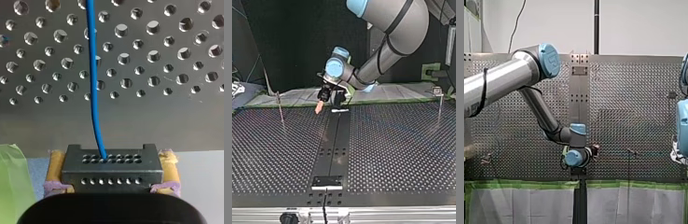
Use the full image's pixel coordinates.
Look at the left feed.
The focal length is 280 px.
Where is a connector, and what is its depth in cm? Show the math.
Position in the image: (111, 170)
Endpoints: (62, 168), (162, 168)
Span in the image = 162 - 62 = 100 px
True span ≈ 4.0 cm
Distance from the camera = focal length · true span / span in the image = 280 · 4.0 / 100 = 11.2 cm
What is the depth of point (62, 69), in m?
0.201
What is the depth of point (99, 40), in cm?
18.5
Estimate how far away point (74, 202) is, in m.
0.083
